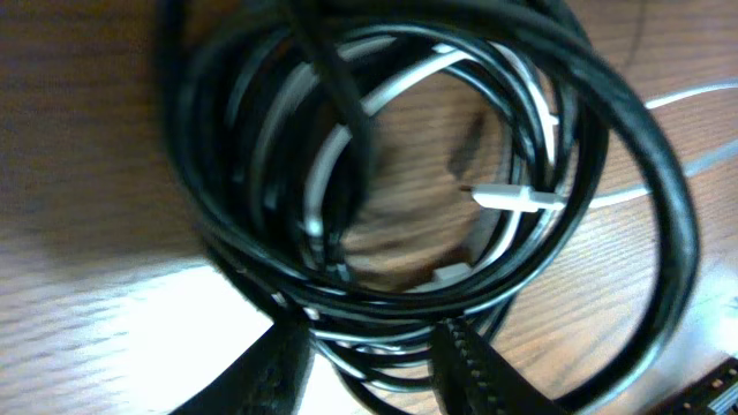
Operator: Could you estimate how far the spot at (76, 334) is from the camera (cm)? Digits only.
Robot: 9.3
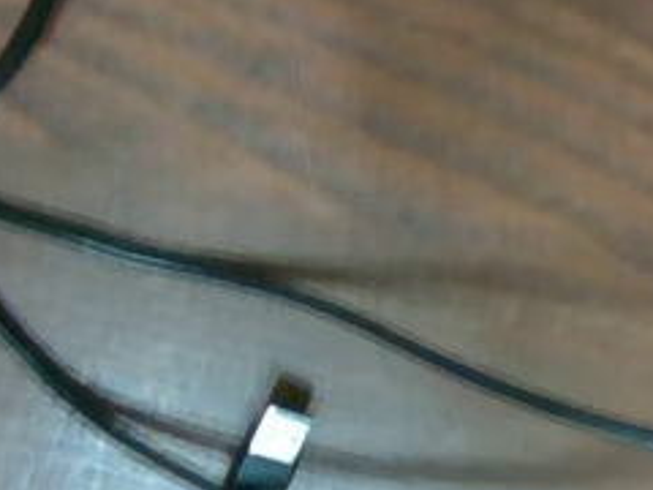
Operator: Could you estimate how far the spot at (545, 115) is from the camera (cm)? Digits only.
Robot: 22.1
